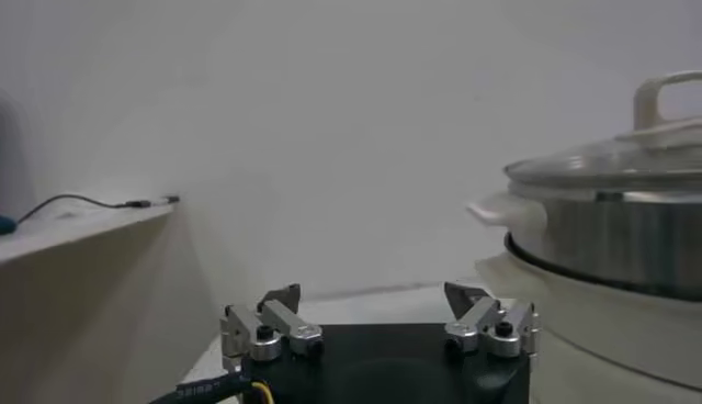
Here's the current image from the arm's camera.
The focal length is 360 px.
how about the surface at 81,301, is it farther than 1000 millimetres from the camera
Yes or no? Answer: no
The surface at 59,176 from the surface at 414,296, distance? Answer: 667 millimetres
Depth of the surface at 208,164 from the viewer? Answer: 635 millimetres
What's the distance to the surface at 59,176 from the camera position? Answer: 641 millimetres
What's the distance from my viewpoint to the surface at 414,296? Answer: 619 millimetres
